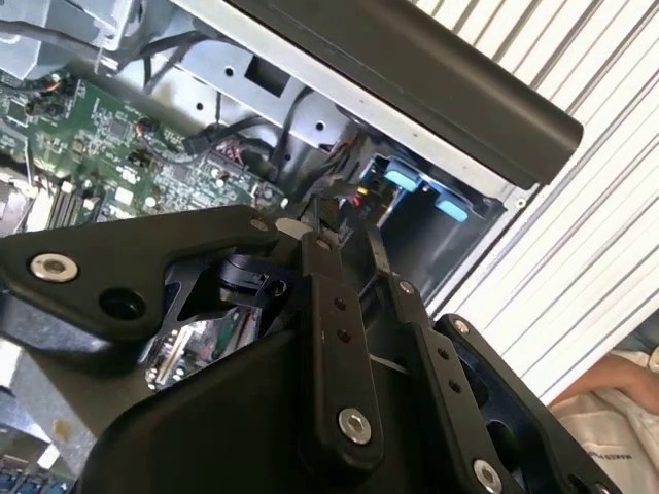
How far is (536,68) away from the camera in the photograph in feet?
1.05

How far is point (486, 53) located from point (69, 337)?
34.5 centimetres

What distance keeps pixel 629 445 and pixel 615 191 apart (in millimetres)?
414

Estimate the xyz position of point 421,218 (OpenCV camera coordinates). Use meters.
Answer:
(0.067, -0.020, 0.290)

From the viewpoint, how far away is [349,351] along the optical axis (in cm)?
7.8

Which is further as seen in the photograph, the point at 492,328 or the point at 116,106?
the point at 492,328

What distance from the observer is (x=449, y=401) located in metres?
0.08

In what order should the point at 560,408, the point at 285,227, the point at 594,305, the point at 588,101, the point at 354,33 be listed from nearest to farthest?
the point at 285,227 → the point at 354,33 → the point at 588,101 → the point at 594,305 → the point at 560,408

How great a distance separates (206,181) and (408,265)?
185 mm

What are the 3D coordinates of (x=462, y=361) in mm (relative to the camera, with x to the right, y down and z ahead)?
(36, 31, 107)

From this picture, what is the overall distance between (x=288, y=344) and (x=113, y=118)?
0.32 metres

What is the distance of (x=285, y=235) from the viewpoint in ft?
0.40

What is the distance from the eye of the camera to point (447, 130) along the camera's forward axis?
0.18 meters

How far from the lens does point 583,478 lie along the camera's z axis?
0.08 m

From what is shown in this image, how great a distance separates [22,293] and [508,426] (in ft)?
0.32

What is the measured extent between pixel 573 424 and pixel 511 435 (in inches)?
25.83

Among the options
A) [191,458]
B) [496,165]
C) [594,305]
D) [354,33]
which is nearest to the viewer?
[191,458]

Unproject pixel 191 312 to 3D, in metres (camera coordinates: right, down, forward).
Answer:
(-0.032, 0.016, 0.096)

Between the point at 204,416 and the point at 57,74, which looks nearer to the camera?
the point at 204,416

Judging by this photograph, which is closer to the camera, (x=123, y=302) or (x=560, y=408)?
(x=123, y=302)

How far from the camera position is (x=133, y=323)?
65mm

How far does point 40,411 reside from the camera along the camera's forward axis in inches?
2.51

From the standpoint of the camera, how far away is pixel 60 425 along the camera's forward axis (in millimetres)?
61
